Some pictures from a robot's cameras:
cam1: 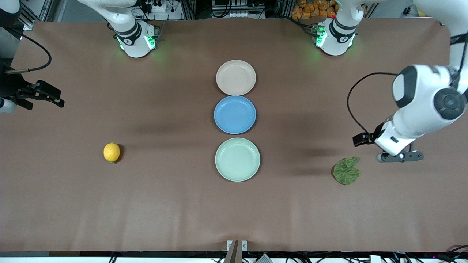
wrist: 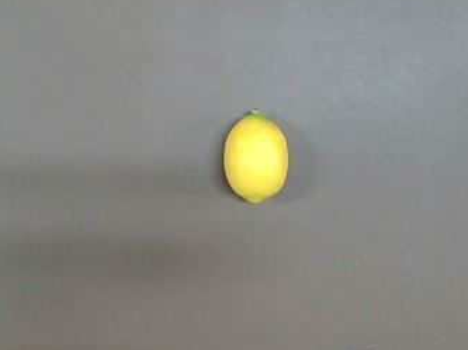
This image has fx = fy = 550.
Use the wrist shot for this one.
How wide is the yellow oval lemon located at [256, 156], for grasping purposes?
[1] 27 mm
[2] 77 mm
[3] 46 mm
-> 2
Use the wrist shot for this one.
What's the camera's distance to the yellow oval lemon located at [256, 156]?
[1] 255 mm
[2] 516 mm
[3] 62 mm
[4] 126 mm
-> 2
